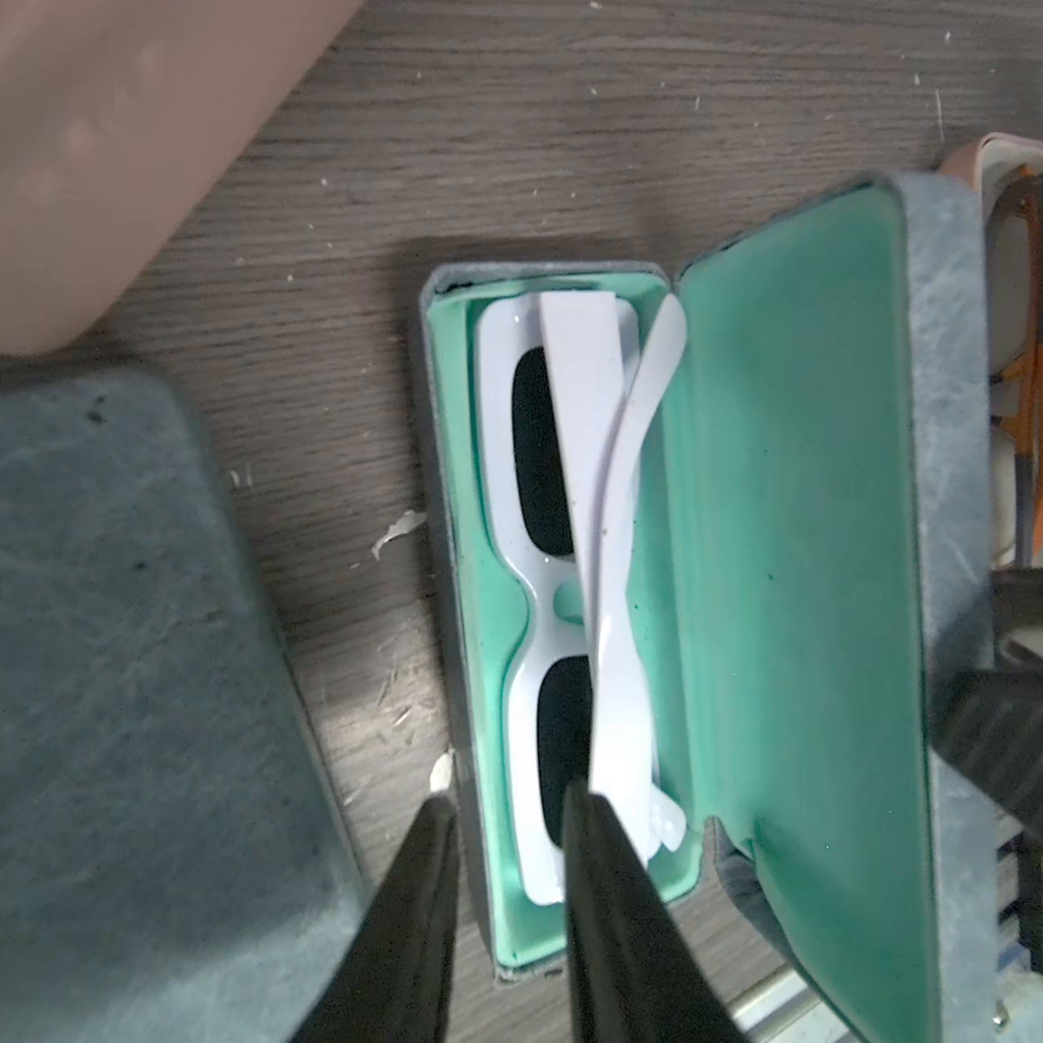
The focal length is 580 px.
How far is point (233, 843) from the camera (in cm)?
9.7
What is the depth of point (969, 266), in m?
0.088
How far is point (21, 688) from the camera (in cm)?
8.4
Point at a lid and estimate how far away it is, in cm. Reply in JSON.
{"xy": [828, 393], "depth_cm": 9.7}
